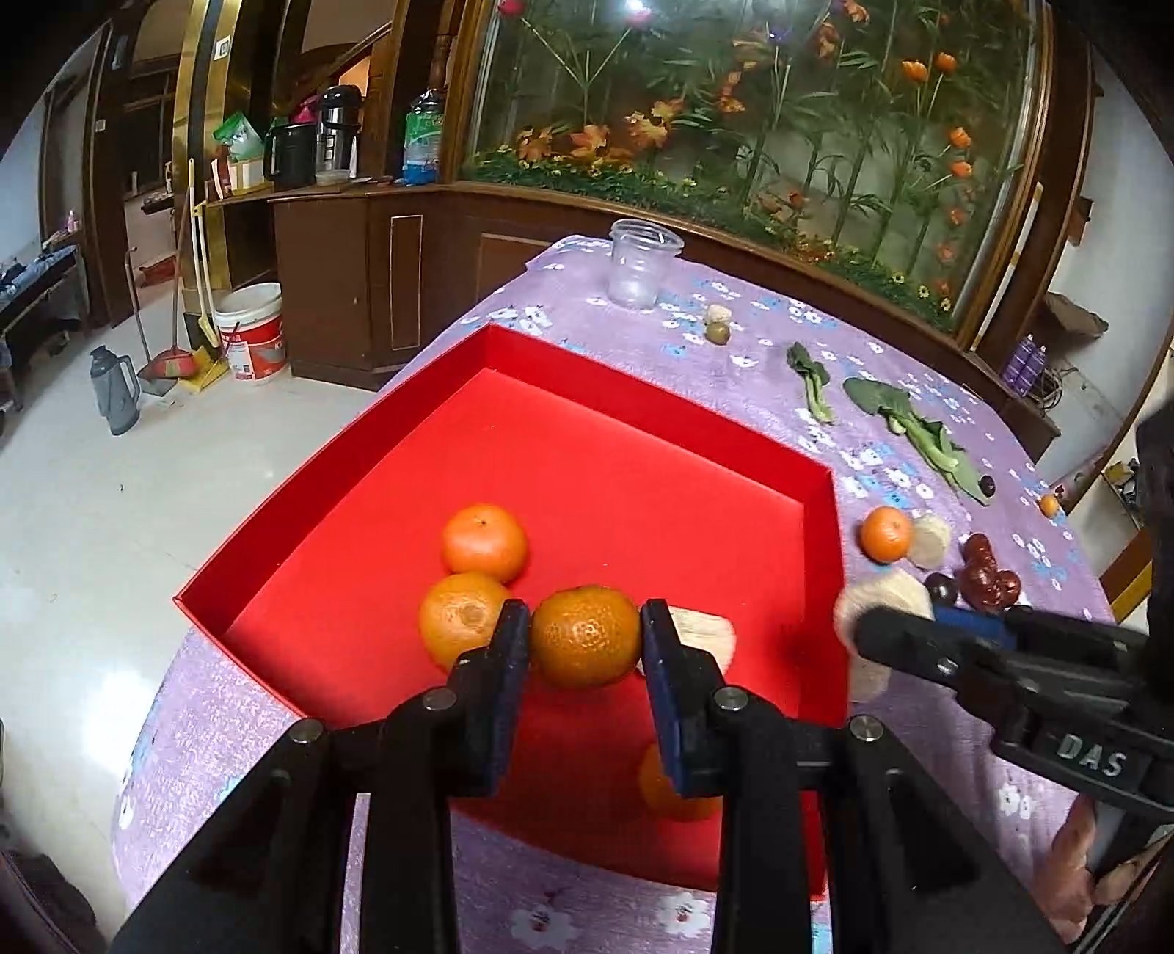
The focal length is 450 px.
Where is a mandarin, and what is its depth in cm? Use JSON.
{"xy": [585, 635], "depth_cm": 10.9}
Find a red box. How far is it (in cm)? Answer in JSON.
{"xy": [822, 528], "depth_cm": 22.7}
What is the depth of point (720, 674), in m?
0.087
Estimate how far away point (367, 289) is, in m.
1.207
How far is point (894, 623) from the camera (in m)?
0.116
